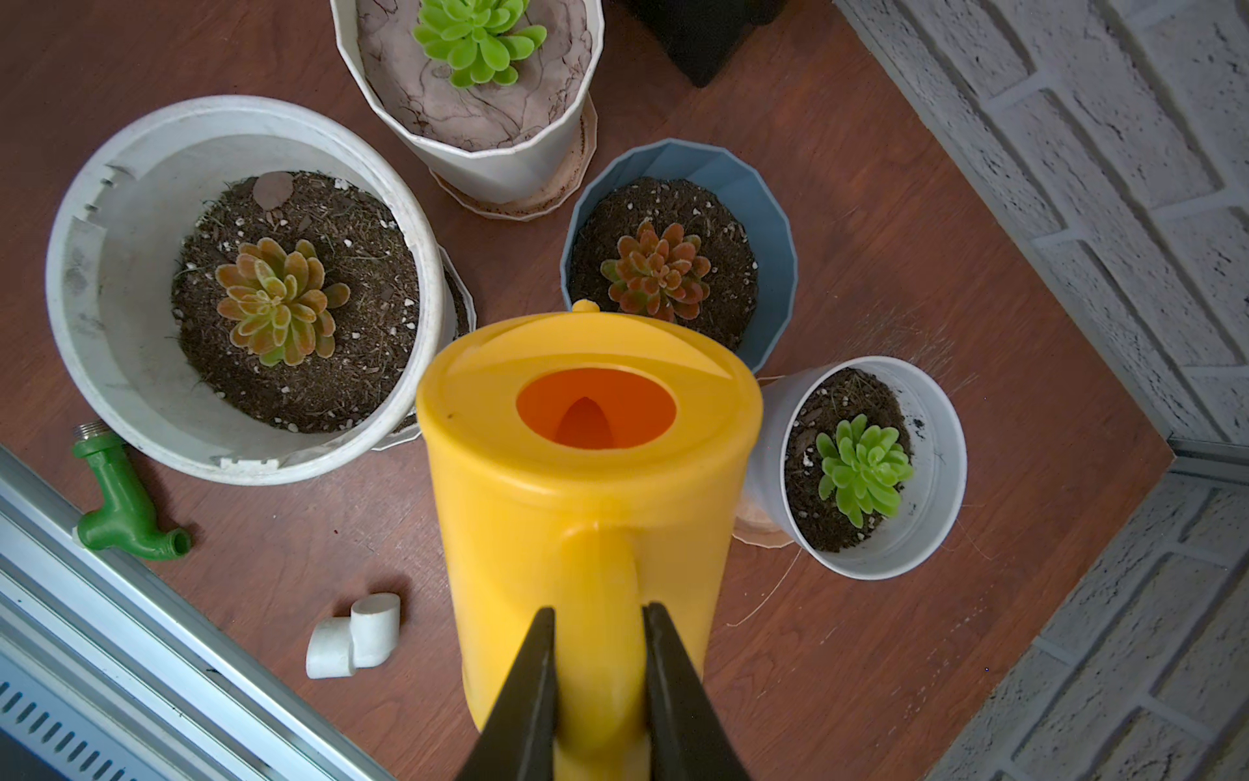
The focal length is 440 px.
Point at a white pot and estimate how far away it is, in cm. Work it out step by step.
Pixel: (136, 196)
Endpoints: (109, 425), (379, 155)
Apparent size = sqrt((379 - 109)**2 + (425 - 155)**2) = 382 px
Real size ~ 16.6 cm
Distance from the camera = focal length * real size / apparent size = 440 * 16.6 / 382 = 19.1 cm
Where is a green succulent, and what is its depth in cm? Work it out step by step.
Pixel: (462, 34)
Endpoints: (421, 44), (541, 44)
Apparent size = 541 - 421 = 120 px
Real size ~ 6.4 cm
Distance from the camera = focal length * real size / apparent size = 440 * 6.4 / 120 = 23.5 cm
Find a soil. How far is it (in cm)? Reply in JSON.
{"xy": [670, 202], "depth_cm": 28.3}
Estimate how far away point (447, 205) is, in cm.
34.8
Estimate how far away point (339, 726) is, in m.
0.355
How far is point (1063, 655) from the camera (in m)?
0.447
